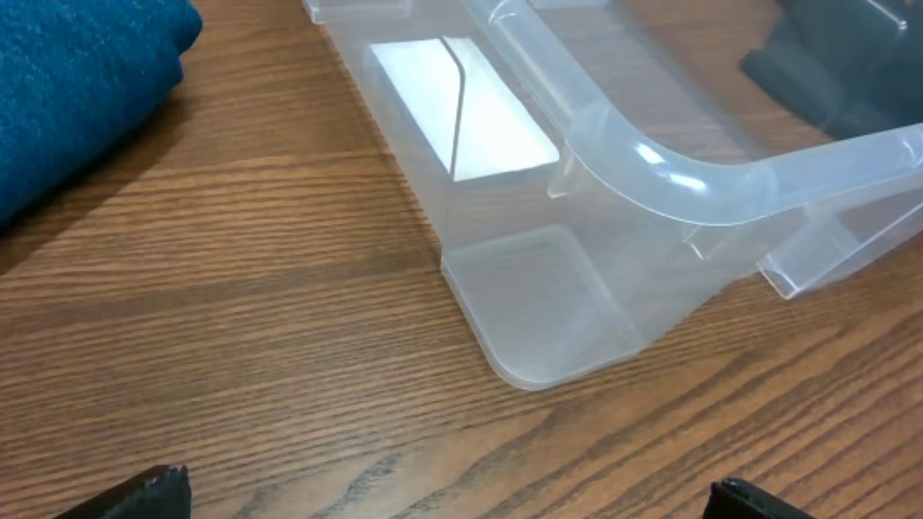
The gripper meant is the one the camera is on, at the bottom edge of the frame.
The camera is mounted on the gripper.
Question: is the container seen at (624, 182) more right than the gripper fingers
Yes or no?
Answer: yes

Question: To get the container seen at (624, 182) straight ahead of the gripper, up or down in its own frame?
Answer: up

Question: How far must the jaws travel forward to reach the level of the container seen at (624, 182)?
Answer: 7 cm

